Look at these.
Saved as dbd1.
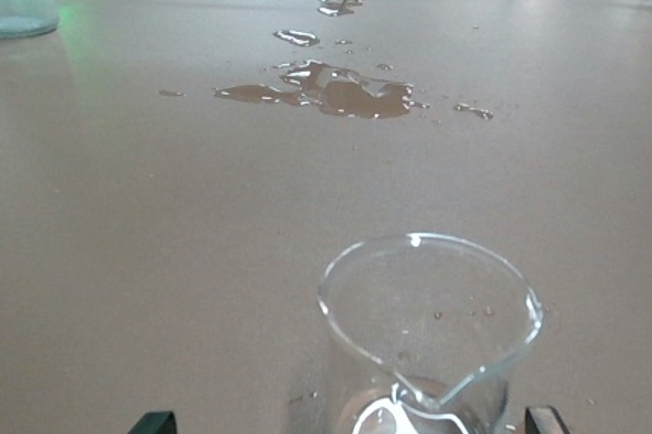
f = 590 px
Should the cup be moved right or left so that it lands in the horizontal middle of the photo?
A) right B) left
B
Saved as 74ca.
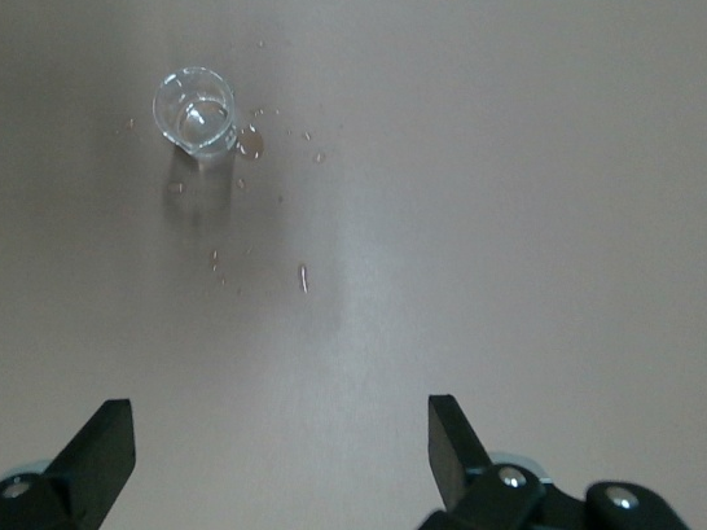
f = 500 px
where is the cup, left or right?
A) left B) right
A
